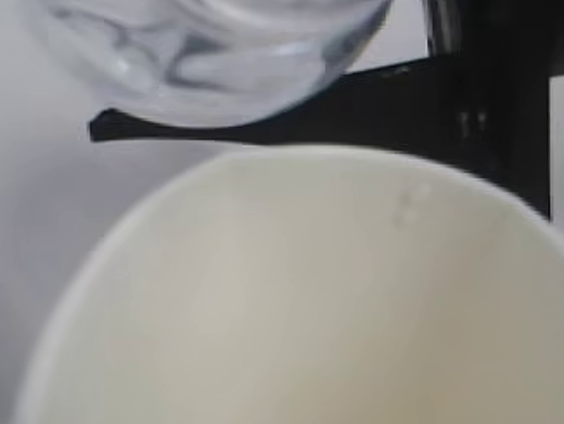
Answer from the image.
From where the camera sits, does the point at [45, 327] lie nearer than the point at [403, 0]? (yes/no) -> yes
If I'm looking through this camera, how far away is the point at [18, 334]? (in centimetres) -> 28.0
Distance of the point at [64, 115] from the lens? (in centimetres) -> 35.9
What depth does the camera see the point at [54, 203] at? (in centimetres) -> 32.3
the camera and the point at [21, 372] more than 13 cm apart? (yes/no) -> yes
